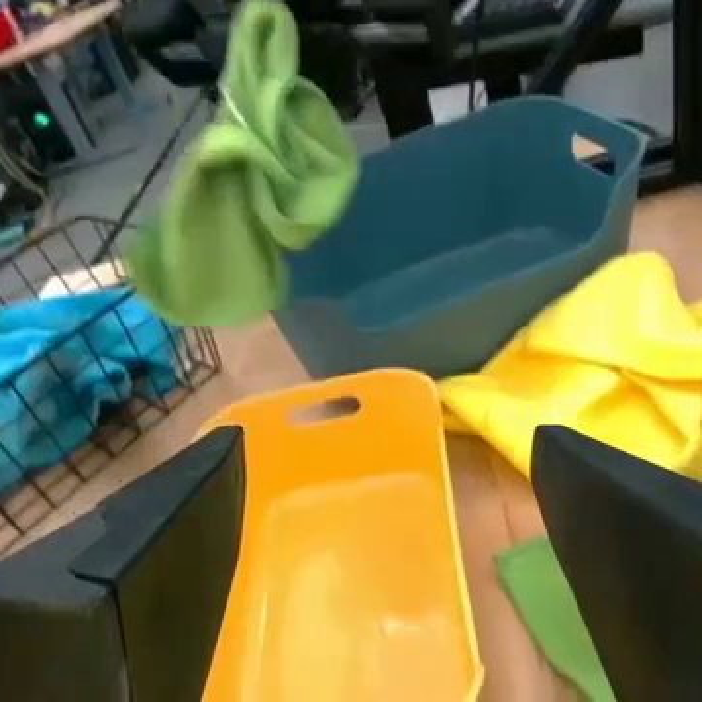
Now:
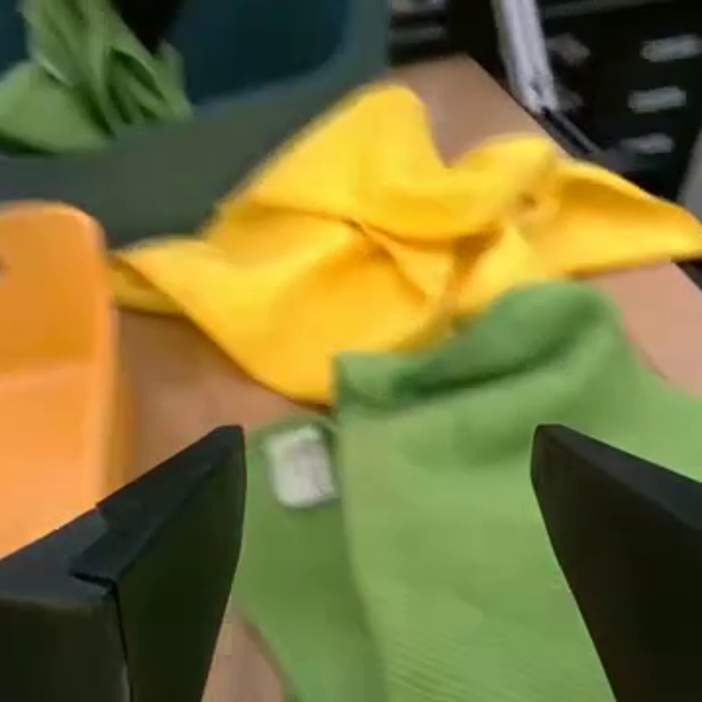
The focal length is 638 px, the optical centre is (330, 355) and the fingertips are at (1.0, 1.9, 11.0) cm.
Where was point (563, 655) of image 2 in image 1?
out of view
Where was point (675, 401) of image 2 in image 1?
out of view
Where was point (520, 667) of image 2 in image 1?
out of view
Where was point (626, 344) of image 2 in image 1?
out of view
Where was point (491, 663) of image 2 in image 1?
out of view
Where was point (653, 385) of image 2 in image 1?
out of view
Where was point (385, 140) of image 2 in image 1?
[639, 298]
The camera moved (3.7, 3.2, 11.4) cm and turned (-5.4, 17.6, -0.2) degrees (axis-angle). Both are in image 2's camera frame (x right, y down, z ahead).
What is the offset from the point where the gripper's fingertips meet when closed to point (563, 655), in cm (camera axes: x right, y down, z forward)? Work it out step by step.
Match in image 1: out of view, so can't triangulate
Estimated depth ~ 14.2 cm
Right of the camera ~ 5.3 cm
Down from the camera ~ 6.8 cm
From the fingertips = (right, down, depth) - fingertips = (5.3, 6.8, 14.2) - (1.0, 1.9, 11.0) = (4.3, 4.9, 3.2) cm
Would the fingertips close on that exact spot? no
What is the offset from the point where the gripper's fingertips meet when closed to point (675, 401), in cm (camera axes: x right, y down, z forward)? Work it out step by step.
Match in image 1: out of view, so can't triangulate
Estimated depth ~ 21.7 cm
Right of the camera ~ 11.9 cm
Down from the camera ~ 1.6 cm
From the fingertips = (right, down, depth) - fingertips = (11.9, 1.6, 21.7) - (1.0, 1.9, 11.0) = (10.9, -0.3, 10.7) cm
Would the fingertips close on that exact spot? no
